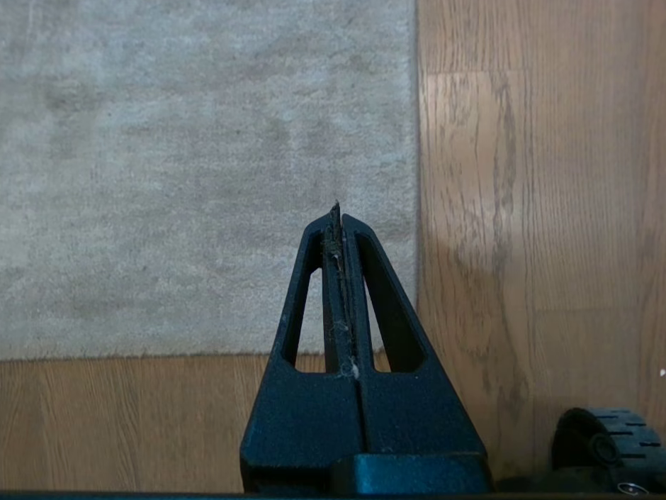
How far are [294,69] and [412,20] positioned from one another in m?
0.157

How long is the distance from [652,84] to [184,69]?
58.1cm

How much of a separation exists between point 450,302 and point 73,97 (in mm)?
546

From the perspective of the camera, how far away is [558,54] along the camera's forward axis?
588mm

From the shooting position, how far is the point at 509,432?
0.607 meters

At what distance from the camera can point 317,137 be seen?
570mm

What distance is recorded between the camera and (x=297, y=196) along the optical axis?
571 mm

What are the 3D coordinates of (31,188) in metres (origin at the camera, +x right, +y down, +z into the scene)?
(-0.389, -0.080, 0.558)

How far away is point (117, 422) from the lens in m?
0.582

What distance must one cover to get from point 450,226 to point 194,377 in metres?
0.383

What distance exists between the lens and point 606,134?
595mm

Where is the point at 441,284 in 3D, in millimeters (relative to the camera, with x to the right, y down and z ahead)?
(136, 45, 595)

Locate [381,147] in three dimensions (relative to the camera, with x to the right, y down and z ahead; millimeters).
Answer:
(58, -127, 573)

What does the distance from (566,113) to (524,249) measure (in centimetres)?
17.6

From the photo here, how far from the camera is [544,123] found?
59.1 cm

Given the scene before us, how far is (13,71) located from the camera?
0.545 m

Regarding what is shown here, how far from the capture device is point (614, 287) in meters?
0.604

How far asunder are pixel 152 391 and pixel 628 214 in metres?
0.651
